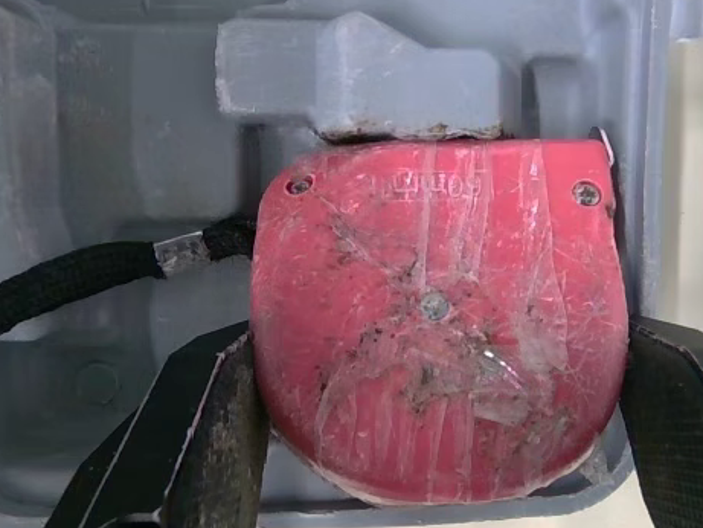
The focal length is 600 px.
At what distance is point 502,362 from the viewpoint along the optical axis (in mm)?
84

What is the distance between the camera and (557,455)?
0.084 m

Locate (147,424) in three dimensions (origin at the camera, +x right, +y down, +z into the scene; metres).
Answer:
(-0.022, 0.018, 0.066)

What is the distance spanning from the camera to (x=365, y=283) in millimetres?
89

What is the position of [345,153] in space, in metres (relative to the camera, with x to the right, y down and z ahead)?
(-0.001, -0.018, 0.099)

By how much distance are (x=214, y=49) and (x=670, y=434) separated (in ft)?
0.299

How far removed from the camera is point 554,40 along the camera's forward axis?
0.101 m

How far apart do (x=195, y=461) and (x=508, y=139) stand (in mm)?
72

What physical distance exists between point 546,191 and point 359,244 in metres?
0.031

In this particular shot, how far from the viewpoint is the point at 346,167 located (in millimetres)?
97

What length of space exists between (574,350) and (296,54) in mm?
65

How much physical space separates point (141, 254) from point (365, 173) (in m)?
0.042

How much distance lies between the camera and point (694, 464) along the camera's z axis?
0.224ft

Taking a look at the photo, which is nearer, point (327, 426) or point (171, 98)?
point (327, 426)

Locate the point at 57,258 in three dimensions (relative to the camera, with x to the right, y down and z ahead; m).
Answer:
(-0.049, -0.001, 0.101)

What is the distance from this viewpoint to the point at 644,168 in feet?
0.326

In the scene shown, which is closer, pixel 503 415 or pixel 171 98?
pixel 503 415

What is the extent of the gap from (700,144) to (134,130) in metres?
0.102

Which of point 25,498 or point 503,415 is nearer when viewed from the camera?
point 503,415

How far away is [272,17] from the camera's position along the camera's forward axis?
0.103 meters

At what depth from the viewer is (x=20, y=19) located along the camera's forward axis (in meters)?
0.102
